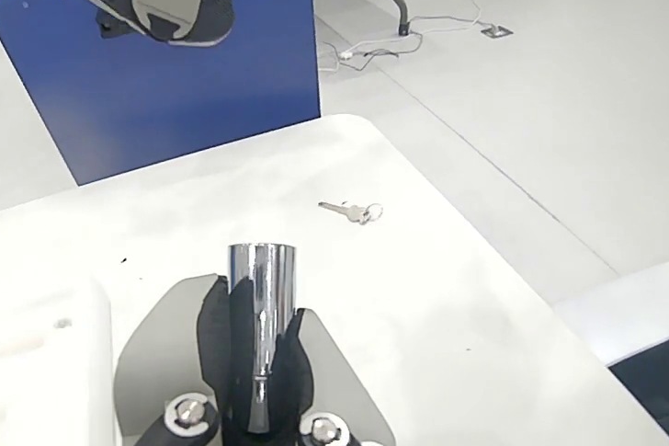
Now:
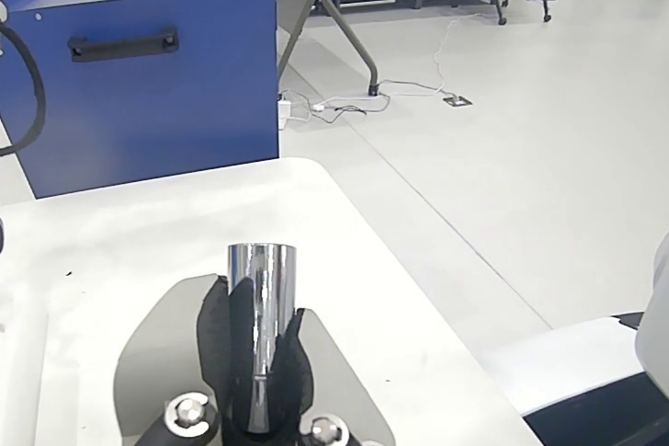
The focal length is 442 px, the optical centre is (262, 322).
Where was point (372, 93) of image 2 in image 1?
[403, 32]
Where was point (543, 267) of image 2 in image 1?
[603, 206]
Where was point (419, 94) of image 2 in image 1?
[454, 28]
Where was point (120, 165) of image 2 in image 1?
[159, 141]
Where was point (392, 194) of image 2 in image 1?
[433, 141]
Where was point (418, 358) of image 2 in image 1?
[499, 322]
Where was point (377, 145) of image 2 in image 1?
[412, 90]
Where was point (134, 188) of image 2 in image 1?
[176, 165]
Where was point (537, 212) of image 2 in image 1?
[593, 147]
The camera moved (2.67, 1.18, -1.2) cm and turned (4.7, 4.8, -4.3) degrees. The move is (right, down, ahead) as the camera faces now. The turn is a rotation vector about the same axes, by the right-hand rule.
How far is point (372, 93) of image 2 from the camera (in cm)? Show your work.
In image 1: (403, 32)
Lens distortion: too large to triangulate
Depth by eye ≈ 252.4 cm
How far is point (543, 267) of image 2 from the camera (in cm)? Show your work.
In image 1: (603, 206)
Lens distortion: too large to triangulate
Depth by eye ≈ 144.3 cm
